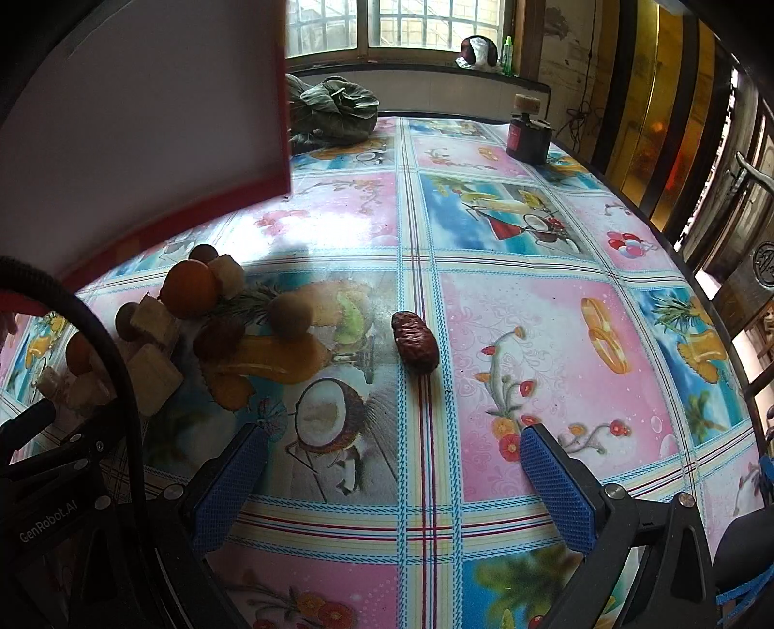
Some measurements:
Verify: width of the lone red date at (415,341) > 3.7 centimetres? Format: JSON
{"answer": false}

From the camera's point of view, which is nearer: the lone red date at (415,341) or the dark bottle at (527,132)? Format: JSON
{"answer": "lone red date"}

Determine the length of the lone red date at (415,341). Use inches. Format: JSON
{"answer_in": 1.2}

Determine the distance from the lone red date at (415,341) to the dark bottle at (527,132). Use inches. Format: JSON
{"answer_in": 13.4}

